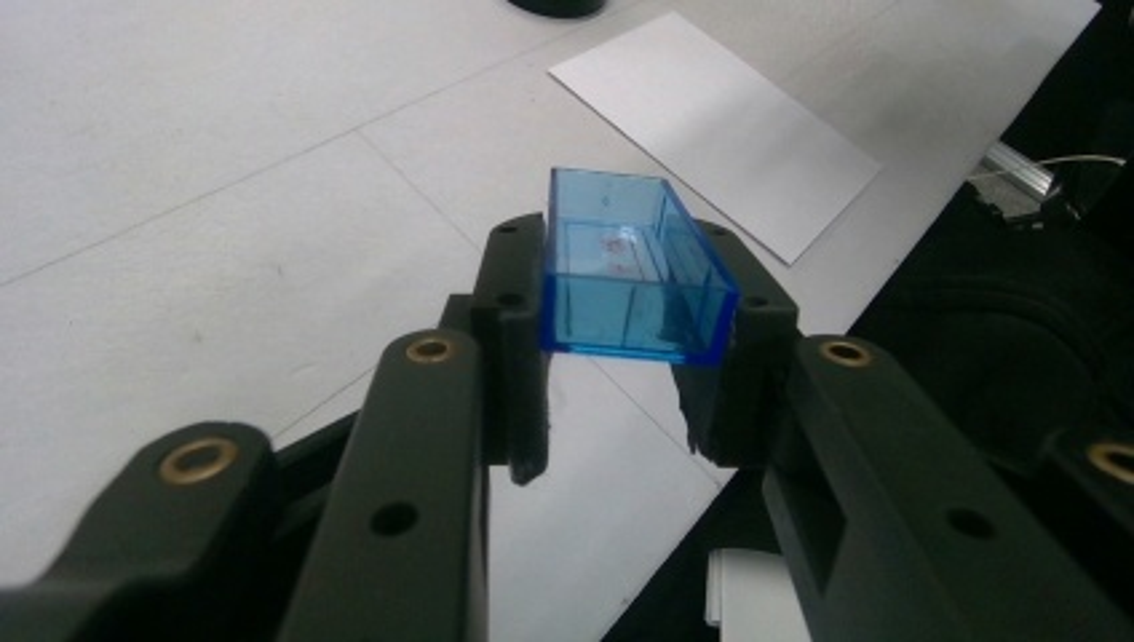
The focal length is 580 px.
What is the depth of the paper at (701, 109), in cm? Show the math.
Real size ≈ 14.3 cm
Opposite edges: (616, 41), (833, 215)
Size in the image = sqrt((833 - 616)^2 + (215 - 41)^2) = 278 px
Depth = focal length * real size / size in the image = 580 * 14.3 / 278 = 29.8 cm
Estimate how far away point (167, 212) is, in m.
0.202
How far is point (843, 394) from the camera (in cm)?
7.1
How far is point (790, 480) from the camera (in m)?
0.084
